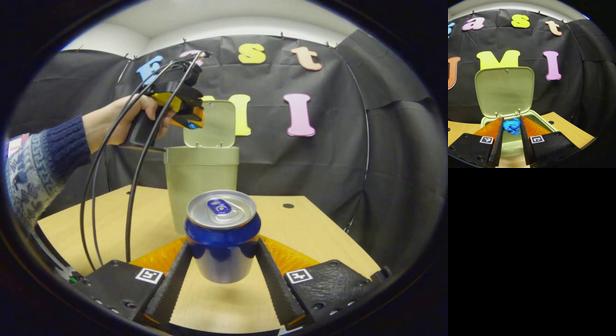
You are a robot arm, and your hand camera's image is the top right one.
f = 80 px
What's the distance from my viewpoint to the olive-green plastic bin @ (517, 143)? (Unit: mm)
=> Maybe 266 millimetres.
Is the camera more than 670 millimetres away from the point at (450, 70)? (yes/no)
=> no
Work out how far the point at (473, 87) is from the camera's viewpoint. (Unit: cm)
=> Looks like 40.0 centimetres.
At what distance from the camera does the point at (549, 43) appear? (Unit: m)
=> It's 0.611 metres away.
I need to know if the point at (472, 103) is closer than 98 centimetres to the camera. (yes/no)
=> yes
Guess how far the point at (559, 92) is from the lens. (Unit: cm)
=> It's 69.3 centimetres away.
